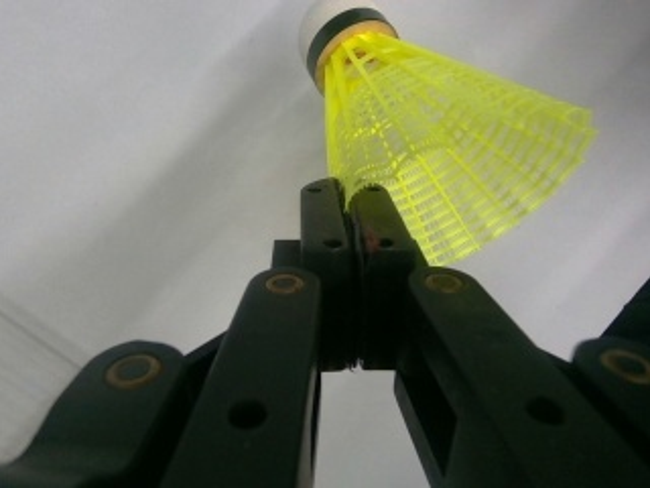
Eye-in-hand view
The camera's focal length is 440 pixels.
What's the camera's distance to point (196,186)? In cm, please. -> 15.8 centimeters
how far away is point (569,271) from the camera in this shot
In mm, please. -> 202 millimeters
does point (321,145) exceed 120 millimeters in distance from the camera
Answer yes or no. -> yes
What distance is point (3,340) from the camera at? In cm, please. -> 14.8 centimeters
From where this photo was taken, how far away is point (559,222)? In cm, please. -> 19.7 centimeters
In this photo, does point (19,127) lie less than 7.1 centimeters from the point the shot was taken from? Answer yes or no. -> no
